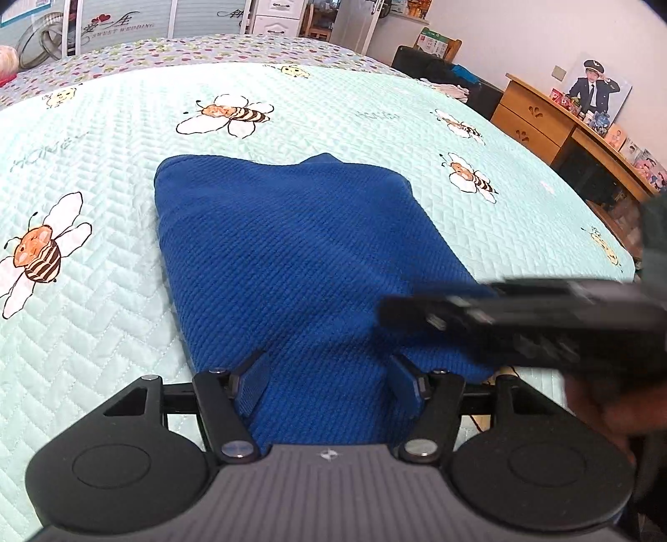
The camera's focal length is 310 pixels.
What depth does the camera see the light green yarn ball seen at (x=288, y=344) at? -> I'd need a view that shows the light green yarn ball, and this one doesn't.
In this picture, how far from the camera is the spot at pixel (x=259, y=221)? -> around 7.5in
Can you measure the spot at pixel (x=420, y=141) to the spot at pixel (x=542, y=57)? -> around 71.8in
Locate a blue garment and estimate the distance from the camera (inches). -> (x=300, y=250), 7.2in
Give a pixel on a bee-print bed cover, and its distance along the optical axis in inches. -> (x=104, y=333), 6.4in
